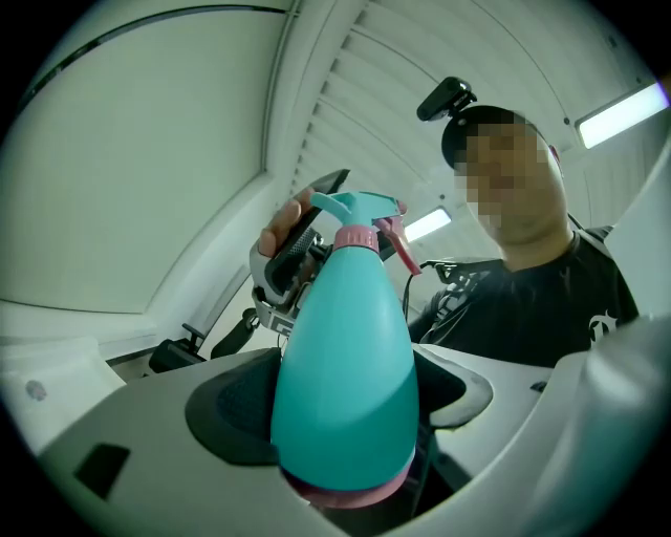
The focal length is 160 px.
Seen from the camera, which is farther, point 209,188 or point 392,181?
point 392,181

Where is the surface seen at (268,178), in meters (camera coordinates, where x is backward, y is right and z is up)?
(-1.837, -0.951, 1.195)

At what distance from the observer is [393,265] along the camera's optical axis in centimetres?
287.1

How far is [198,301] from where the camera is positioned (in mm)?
1742

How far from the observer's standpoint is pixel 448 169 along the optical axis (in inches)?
46.59

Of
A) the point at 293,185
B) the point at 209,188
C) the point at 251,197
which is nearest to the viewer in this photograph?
the point at 209,188

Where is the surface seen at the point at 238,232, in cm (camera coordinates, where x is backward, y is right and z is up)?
(-188.1, -136.5, 48.7)

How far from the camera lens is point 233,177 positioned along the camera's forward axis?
136.2 cm

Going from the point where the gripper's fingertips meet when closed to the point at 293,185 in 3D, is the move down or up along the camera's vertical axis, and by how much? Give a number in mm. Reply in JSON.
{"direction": "up", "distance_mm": 1401}

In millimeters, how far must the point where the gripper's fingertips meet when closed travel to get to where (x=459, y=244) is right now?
2340

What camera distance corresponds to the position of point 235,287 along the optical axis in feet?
7.563

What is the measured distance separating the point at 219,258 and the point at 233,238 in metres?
0.317

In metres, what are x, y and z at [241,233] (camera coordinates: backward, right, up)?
(-1.992, -1.390, 0.497)

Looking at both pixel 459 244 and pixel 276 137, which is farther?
pixel 459 244

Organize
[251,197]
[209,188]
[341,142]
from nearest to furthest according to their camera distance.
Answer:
[209,188], [341,142], [251,197]

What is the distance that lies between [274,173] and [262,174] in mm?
170

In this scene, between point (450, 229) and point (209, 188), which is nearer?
point (209, 188)

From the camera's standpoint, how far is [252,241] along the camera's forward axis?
2545 millimetres

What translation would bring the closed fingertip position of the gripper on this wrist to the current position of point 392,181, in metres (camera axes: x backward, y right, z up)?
(-1.490, 0.574, 1.025)

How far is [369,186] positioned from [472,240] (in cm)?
146.7

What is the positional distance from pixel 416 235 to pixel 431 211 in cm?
33.2

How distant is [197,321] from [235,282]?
86.8 centimetres

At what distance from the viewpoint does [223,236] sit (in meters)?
1.588

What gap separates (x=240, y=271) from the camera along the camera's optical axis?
93.44 inches

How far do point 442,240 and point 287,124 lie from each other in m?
2.275

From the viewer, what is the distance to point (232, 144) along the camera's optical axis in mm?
1022

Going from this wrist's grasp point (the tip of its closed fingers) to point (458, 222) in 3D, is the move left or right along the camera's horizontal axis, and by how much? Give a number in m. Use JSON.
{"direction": "right", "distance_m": 1.379}
